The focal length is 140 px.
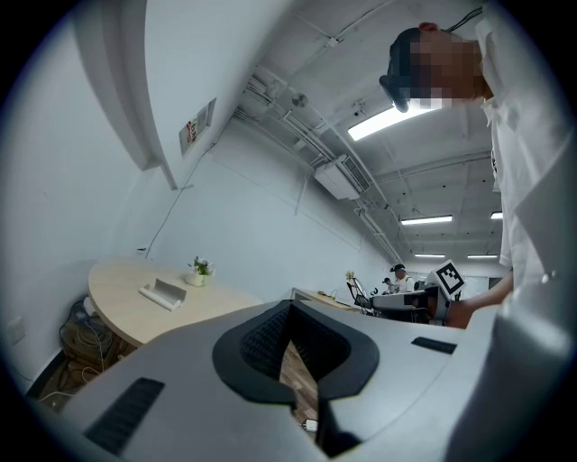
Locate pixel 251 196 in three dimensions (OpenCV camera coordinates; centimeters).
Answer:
(-59.9, -55.5, 208.3)

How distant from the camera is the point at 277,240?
7.573 feet

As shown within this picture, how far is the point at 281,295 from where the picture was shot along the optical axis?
90.36 inches

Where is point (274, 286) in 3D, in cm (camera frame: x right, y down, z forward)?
(-24.3, 95.8, 222.8)

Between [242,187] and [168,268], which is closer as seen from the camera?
[168,268]

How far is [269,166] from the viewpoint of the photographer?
227.0cm

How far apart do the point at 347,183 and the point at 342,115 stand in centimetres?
123.2

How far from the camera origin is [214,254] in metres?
1.738

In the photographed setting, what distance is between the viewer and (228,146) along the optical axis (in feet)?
6.127

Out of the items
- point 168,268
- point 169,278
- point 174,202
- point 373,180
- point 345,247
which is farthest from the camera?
point 345,247

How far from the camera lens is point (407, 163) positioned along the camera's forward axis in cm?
199.1

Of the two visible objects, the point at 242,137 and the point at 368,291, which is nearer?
the point at 242,137

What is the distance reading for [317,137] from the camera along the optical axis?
6.777 ft

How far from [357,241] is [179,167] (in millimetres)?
4229

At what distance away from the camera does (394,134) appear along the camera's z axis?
5.492 feet

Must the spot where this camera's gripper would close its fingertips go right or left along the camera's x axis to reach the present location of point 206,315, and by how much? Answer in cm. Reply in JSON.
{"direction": "left", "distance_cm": 35.8}

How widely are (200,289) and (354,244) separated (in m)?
3.809

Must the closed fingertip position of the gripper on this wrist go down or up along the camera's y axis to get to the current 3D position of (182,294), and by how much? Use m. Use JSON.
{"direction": "down", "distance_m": 0.211}

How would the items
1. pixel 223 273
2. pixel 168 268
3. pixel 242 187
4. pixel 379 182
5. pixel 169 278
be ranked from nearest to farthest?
1. pixel 169 278
2. pixel 168 268
3. pixel 223 273
4. pixel 242 187
5. pixel 379 182

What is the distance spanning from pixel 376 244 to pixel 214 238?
513.4 centimetres

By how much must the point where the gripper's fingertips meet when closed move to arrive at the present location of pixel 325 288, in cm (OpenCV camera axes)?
(84.8, 126.7, 281.0)

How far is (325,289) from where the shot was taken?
9.548 feet

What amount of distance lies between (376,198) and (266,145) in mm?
3283

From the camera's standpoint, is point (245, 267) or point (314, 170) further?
point (314, 170)

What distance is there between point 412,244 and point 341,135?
636.5 centimetres

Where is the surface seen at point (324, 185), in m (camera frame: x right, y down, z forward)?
(0.759, -0.978, 2.772)

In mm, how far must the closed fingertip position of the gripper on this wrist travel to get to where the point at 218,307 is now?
698
